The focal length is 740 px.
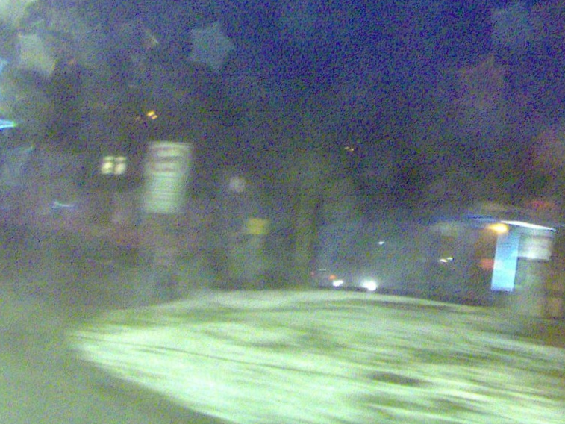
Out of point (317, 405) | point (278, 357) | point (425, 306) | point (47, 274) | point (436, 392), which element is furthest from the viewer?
point (47, 274)

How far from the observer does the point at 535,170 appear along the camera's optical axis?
254 ft

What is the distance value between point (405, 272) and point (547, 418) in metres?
14.7

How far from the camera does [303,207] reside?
28874 mm

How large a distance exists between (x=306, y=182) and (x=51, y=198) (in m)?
31.7

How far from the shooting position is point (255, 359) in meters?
10.3

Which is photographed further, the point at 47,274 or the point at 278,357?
the point at 47,274

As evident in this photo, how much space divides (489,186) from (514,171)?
3.20 meters

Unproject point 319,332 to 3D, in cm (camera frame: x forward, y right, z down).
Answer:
(1312, 65, 209)

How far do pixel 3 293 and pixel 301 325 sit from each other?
467 inches

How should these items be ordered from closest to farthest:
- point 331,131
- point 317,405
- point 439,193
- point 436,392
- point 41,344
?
1. point 317,405
2. point 436,392
3. point 41,344
4. point 331,131
5. point 439,193

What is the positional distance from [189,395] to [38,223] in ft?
152

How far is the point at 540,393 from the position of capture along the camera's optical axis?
361 inches

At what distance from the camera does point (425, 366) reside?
1057 centimetres

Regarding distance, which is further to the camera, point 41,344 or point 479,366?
point 41,344

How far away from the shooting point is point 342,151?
24.8m

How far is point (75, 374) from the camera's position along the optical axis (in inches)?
348

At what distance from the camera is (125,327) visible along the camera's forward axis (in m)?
14.8

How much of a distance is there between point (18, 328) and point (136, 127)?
4.79 meters

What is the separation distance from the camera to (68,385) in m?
8.58

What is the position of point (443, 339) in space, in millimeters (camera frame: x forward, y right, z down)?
(14117, 3118, 2368)

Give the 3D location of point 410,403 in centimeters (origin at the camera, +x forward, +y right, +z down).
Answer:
(790, 139, 201)

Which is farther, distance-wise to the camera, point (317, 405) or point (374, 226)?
point (374, 226)
